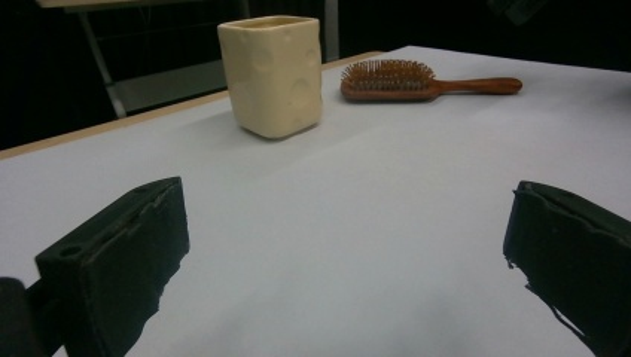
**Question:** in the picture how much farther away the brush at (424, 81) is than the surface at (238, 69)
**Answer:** 96 millimeters.

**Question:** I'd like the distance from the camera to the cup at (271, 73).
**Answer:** 298 millimeters.

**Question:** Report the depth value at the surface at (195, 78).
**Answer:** 1721 millimeters.

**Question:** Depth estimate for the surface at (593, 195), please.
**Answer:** 240 millimeters.

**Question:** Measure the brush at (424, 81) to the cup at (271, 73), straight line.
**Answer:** 215 millimeters.

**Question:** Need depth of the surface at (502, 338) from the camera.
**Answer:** 151 millimeters.

